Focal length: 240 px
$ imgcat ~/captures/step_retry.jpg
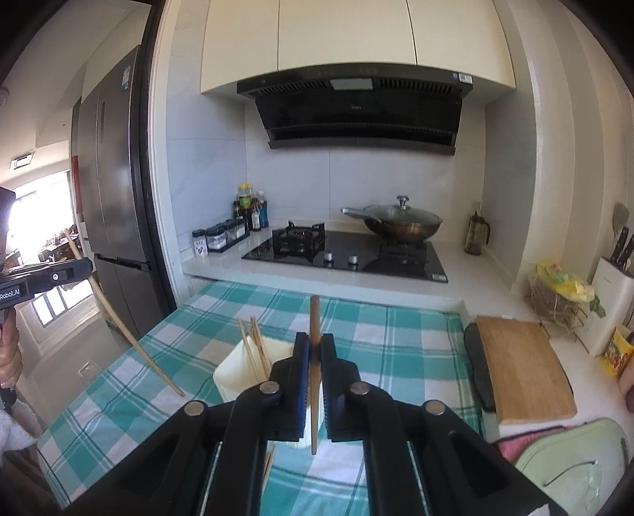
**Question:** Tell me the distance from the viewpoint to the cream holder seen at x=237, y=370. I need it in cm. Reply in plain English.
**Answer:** It's roughly 37.1cm from the lens.

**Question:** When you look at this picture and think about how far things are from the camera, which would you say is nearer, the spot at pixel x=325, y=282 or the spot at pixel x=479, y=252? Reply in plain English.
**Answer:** Should be the spot at pixel x=325, y=282.

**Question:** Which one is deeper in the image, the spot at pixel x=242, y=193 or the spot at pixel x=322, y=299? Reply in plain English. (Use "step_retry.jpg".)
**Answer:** The spot at pixel x=242, y=193, I'd say.

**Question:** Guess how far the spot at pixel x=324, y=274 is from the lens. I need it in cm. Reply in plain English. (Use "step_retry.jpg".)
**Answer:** Estimated at 77.0cm.

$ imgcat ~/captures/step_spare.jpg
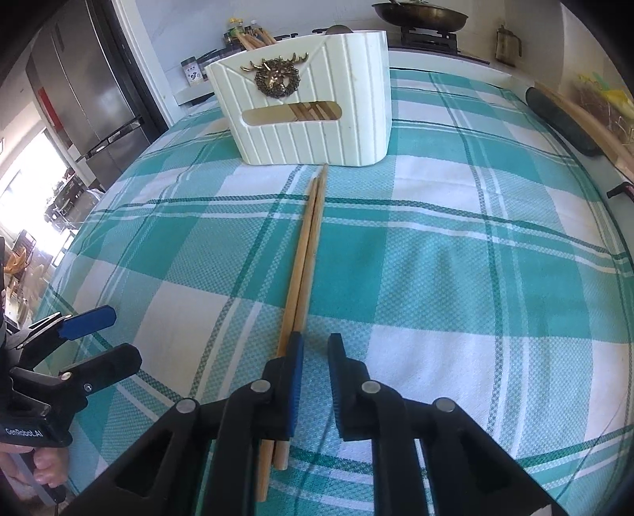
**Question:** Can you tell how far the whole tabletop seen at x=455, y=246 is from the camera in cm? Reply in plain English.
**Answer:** That's 14.3cm.

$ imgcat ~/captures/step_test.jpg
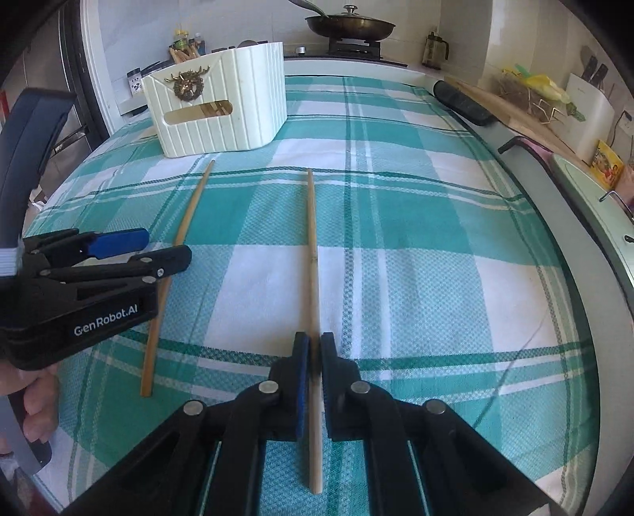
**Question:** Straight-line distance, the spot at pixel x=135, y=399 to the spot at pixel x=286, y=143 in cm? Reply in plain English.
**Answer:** Close to 27.9cm.

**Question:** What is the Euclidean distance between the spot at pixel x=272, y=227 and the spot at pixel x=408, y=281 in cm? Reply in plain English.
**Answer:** Roughly 10.1cm in a straight line.

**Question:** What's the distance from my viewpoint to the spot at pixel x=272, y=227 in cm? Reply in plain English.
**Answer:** Close to 17.2cm.

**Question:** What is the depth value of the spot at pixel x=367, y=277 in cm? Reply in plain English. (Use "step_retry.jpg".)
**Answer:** Estimated at 74.5cm.

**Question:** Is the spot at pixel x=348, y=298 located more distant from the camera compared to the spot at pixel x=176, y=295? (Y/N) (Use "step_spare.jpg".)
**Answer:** N

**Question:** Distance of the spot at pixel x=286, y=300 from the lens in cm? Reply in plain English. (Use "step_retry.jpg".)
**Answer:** The camera is 72.6cm from the spot at pixel x=286, y=300.

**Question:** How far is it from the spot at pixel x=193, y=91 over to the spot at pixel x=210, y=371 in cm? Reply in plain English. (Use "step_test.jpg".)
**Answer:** Approximately 25.8cm.

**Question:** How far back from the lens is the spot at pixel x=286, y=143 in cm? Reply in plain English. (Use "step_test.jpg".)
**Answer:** I'd say 25.0cm.

